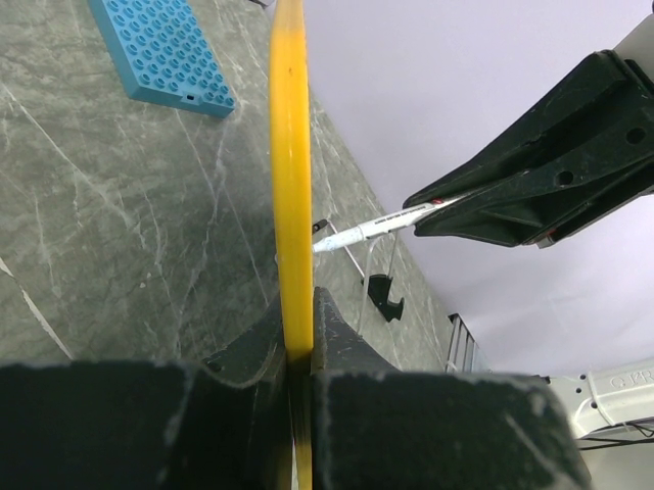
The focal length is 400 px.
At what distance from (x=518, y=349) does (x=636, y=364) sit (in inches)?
14.07

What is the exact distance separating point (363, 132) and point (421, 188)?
0.508 ft

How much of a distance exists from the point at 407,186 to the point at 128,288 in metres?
0.592

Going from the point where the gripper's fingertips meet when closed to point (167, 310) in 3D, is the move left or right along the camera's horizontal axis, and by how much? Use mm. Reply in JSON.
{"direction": "left", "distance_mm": 113}

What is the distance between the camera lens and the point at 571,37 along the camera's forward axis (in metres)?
0.598

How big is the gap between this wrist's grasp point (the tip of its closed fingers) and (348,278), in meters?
0.392

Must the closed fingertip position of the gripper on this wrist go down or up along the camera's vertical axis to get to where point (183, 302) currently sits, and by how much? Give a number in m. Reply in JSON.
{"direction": "down", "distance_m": 0.026}

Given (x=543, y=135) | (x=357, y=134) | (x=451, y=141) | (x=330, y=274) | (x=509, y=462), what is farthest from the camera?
(x=357, y=134)

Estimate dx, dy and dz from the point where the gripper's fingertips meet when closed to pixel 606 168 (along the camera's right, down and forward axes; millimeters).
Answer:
(141, -55, 41)

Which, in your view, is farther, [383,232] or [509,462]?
[383,232]

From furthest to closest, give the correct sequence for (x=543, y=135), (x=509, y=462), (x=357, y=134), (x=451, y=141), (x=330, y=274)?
(x=357, y=134) → (x=451, y=141) → (x=330, y=274) → (x=543, y=135) → (x=509, y=462)

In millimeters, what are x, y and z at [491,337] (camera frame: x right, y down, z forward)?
(341, 185, 822)

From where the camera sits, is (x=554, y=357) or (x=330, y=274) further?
(x=554, y=357)

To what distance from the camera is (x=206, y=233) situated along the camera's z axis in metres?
0.366

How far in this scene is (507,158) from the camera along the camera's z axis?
218 mm

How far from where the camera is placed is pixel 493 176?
0.225 metres

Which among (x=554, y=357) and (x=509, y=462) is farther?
(x=554, y=357)

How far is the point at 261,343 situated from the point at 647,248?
79.5 centimetres

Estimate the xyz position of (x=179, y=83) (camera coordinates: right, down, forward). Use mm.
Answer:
(-147, -165, 398)

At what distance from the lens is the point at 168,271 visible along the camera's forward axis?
1.032 feet

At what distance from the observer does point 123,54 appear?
35.6 cm

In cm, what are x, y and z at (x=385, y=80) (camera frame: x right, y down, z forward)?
(10.8, -30.2, 71.7)

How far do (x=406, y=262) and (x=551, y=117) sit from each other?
535 millimetres

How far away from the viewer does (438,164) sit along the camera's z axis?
0.736 metres

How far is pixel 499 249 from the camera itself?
74.9 cm

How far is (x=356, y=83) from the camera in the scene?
2.421ft

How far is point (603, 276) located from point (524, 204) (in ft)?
1.997
